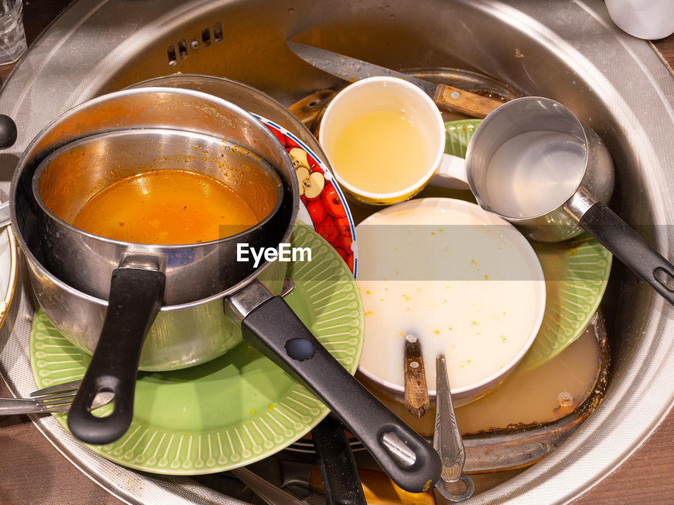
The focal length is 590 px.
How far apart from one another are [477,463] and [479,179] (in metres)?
0.35

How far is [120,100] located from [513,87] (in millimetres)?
609

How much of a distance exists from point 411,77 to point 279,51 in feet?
0.66

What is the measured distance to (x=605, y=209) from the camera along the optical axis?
664mm

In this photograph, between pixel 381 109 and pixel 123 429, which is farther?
pixel 381 109

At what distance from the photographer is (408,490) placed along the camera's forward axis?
41 centimetres

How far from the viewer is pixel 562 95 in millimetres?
841

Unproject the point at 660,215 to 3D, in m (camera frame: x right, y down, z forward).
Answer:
(0.39, -0.04, 0.72)

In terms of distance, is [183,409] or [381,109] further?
[381,109]

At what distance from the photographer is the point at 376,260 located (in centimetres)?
78

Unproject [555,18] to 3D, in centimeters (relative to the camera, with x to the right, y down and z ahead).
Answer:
(30, -32, 82)

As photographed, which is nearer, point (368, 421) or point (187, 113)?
point (368, 421)

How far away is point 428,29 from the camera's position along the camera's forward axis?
90 cm

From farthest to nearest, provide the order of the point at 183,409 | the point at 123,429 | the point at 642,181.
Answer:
the point at 642,181 → the point at 183,409 → the point at 123,429

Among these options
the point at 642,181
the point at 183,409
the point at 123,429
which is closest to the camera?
the point at 123,429

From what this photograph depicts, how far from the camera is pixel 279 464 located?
0.67m

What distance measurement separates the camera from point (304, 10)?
85cm

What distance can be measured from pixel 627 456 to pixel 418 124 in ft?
1.56

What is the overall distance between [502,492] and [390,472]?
226 millimetres

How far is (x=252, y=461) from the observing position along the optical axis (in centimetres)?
51

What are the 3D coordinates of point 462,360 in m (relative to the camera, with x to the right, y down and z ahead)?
(0.15, 0.13, 0.72)

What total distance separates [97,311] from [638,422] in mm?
536

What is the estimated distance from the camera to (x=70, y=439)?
0.56 m
